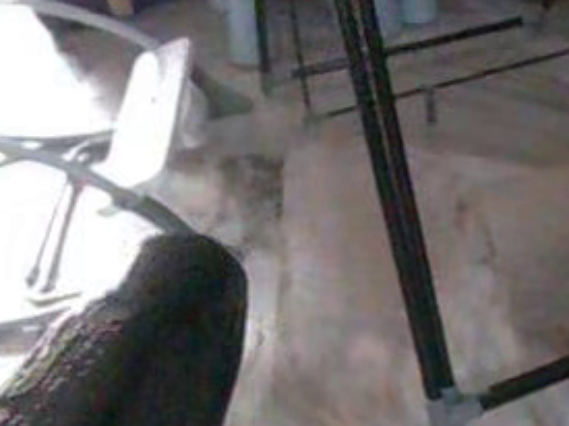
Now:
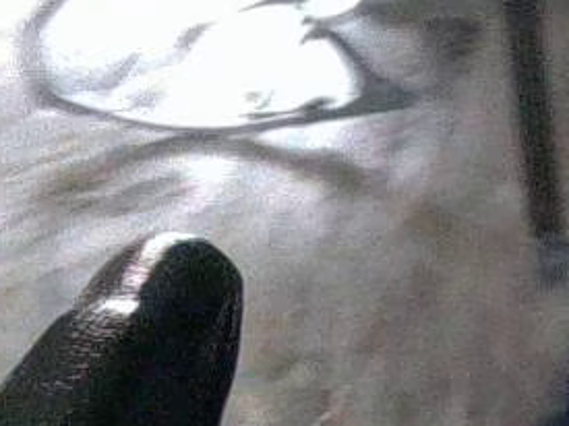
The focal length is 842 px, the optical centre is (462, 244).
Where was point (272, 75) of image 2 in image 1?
[48, 247]
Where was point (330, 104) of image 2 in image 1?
hidden
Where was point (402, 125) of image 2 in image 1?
hidden
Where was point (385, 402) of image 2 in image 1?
out of view
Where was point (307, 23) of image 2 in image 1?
[110, 194]
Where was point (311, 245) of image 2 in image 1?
out of view
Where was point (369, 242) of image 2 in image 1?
out of view
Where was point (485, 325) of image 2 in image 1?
out of view
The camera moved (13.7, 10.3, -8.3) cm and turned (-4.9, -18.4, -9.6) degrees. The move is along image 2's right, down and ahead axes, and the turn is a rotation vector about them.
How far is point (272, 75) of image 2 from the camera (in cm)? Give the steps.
Match in image 1: (48, 247)
Lens distortion: small
With the camera's turn undone = (48, 247) rotated by (4.9, 18.4, 9.6) degrees = (355, 136)
Parallax in x = 355 − 272 = 83 px
Pixels from centre = 355 − 462 = -107 px
Depth = (focal length × move right − pixels from centre × move ahead) ÷ parallax = (842 × 13.7 − (-107) × (-8.3)) ÷ 83 = (11535.4 − 888.1) ÷ 83 = 10647.3 ÷ 83 = 128.3 cm
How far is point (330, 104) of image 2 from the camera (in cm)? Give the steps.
Match in image 1: hidden, so can't triangulate
Depth by eye ≈ 117.8 cm
